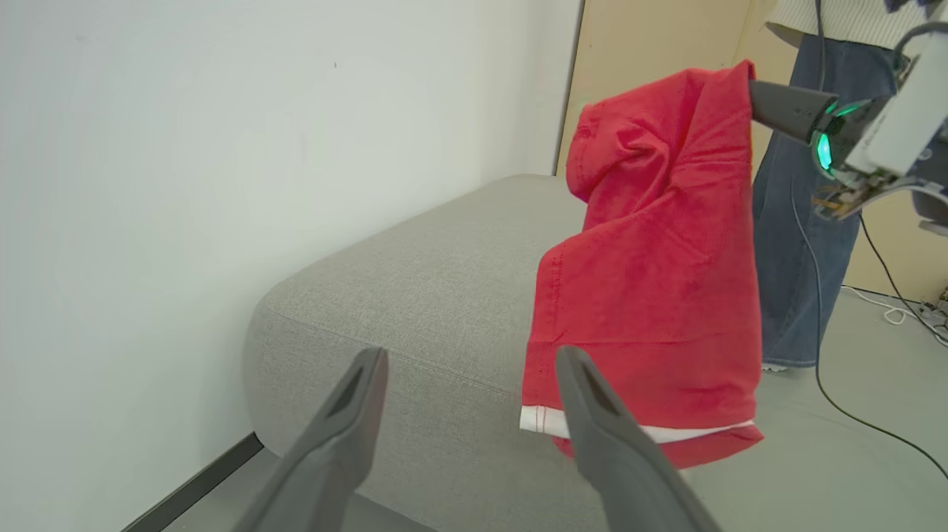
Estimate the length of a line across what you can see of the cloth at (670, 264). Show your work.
Actual size ≈ 12.8 cm
Edges: (540, 266), (753, 264)
Size in the image = sqrt((753 - 540)^2 + (266 - 264)^2) = 213 px
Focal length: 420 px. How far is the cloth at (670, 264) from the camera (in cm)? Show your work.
Depth = focal length * actual size / size in the image = 420 * 12.8 / 213 = 25.2 cm
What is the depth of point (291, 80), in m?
0.553
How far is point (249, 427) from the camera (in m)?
0.672
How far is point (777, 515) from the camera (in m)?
0.676
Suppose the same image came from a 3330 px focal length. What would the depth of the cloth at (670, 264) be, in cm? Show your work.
Depth = focal length * actual size / size in the image = 3330 * 12.8 / 213 = 200.1 cm
